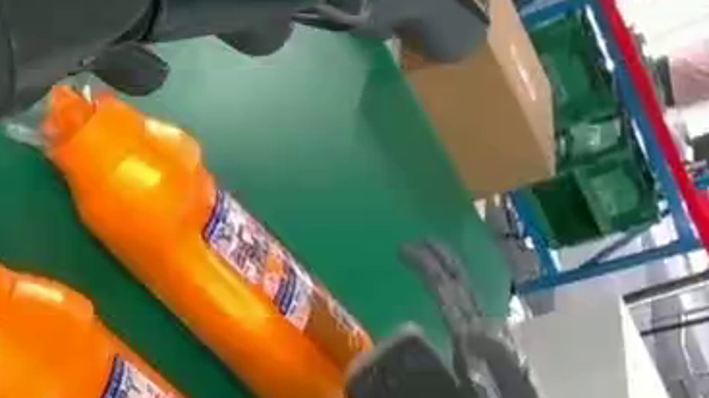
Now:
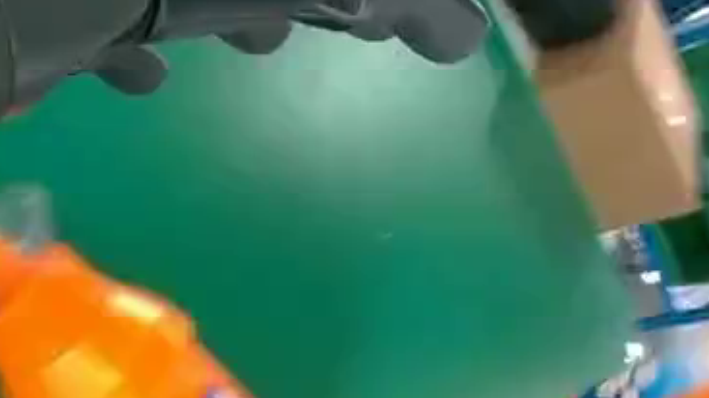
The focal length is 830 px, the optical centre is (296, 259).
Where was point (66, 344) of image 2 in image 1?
out of view
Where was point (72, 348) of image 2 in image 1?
out of view
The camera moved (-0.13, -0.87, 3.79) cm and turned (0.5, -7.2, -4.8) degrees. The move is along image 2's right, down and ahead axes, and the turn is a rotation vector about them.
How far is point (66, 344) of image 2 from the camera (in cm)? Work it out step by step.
Same point in image 1: out of view, so can't triangulate
Depth: about 29.5 cm
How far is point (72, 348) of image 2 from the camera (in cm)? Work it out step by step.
Same point in image 1: out of view, so can't triangulate
Depth: about 29.5 cm
